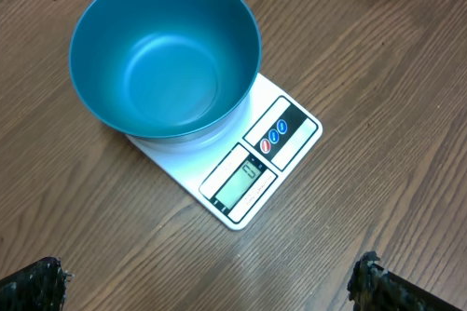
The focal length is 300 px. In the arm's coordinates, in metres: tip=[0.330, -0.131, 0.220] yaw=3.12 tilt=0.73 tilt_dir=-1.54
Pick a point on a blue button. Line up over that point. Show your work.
Blue button: at (281, 125)
Where the gripper would land: (220, 260)
Gap right in the image ≈ 0.066 m
Gap up in the image ≈ 0.140 m
Image right, in the arm's axes = (cos(yaw), sin(yaw)) = (cos(3.12), sin(3.12)) = (-1.000, 0.022)
Image up, in the arm's axes = (-sin(yaw), cos(yaw)) = (-0.022, -1.000)
Move = gap right × image right + gap up × image up = 0.066 × (-1.000, 0.022) + 0.140 × (-0.022, -1.000) = (-0.069, -0.139) m
Goal = tip + move = (0.330, -0.131) + (-0.069, -0.139) = (0.261, -0.270) m
Length of the move = √((-0.069)² + (-0.139)²) = 0.155 m
Lined up before the move (within 0.02 m)? 0.155 ≥ 0.02, so no
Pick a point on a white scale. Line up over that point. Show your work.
White scale: at (232, 166)
Where the gripper would land: (220, 260)
Gap right in the image ≈ 0.012 m
Gap up in the image ≈ 0.094 m
Image right, in the arm's axes = (cos(yaw), sin(yaw)) = (cos(3.12), sin(3.12)) = (-1.000, 0.022)
Image up, in the arm's axes = (-sin(yaw), cos(yaw)) = (-0.022, -1.000)
Move = gap right × image right + gap up × image up = 0.012 × (-1.000, 0.022) + 0.094 × (-0.022, -1.000) = (-0.014, -0.094) m
Goal = tip + move = (0.330, -0.131) + (-0.014, -0.094) = (0.316, -0.225) m
Length of the move = √((-0.014)² + (-0.094)²) = 0.095 m
Lined up before the move (within 0.02 m)? 0.095 ≥ 0.02, so no
